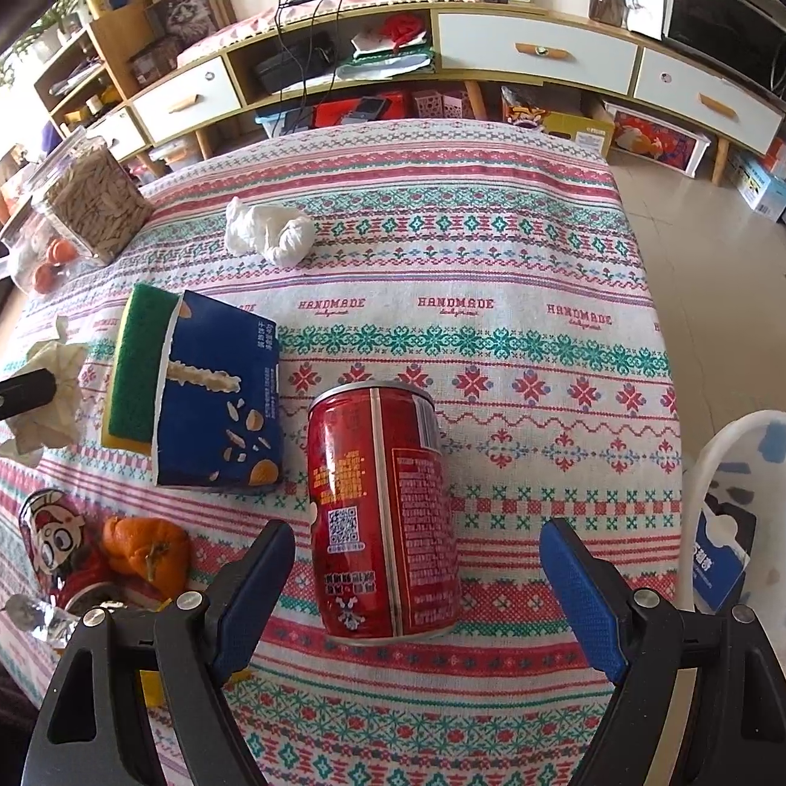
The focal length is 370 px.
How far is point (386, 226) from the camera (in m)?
0.214
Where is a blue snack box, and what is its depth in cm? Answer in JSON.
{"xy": [216, 393], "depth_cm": 13.8}
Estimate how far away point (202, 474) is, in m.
0.123
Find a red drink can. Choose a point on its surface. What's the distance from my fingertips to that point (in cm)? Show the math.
Where the fingertips would meet: at (421, 527), depth ≈ 12.9 cm
Red drink can: at (383, 514), depth ≈ 10.7 cm
Ahead = object depth − fingertip depth = 10.7 − 12.9 = -2.2 cm
Right of the fingertips ≈ -1.2 cm
Down from the fingertips ≈ -1.0 cm
Total distance = √(ahead² + right² + down²) = √((-2.2)² + (-1.2)² + (-1.0)²) = 2.7 cm
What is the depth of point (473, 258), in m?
0.197
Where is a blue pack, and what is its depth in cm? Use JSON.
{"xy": [718, 562], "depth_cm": 20.2}
